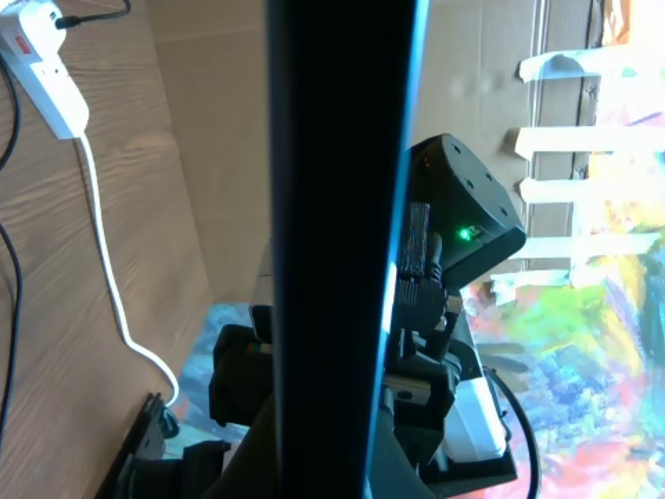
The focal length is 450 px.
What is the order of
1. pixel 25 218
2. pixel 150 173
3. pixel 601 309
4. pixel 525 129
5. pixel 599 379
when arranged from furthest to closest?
pixel 599 379
pixel 601 309
pixel 525 129
pixel 150 173
pixel 25 218

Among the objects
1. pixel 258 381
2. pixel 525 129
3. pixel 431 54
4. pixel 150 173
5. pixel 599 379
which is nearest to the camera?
pixel 258 381

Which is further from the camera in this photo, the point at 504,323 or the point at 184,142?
the point at 504,323

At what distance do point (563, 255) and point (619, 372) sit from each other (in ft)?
1.321

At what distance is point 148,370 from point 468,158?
633mm

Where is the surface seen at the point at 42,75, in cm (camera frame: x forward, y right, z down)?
(46.3, -31.4, -18.9)

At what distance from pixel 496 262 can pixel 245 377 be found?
5.74 inches

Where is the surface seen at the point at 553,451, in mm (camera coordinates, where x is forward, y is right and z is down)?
(1336, 635, 582)

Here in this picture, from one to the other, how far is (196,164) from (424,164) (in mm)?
829

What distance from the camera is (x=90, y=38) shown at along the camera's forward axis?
2.028ft

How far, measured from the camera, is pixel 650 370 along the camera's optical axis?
121.9 cm

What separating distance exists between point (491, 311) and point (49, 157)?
3.265 ft

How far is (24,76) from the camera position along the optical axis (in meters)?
0.455

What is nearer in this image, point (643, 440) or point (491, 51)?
point (491, 51)

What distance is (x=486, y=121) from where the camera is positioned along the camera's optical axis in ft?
3.074

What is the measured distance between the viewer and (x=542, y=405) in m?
1.266

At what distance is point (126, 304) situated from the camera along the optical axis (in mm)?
648

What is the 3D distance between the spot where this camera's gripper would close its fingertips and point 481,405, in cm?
28.9

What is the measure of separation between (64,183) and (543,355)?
1156 millimetres

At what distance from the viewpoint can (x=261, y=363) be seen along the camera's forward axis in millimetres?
190

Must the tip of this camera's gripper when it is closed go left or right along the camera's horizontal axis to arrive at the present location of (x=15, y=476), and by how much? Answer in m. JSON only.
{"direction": "left", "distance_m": 0.293}

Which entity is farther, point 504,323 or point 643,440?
point 643,440

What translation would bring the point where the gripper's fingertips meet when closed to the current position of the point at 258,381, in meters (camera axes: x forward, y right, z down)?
(0.090, -0.023, 0.021)

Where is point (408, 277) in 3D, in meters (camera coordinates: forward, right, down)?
(0.144, 0.023, 0.009)

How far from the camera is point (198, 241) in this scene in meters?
1.018

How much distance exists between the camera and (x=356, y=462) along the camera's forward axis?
0.063 meters

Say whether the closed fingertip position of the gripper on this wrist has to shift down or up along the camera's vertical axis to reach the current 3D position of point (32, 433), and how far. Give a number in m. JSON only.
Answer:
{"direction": "down", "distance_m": 0.151}
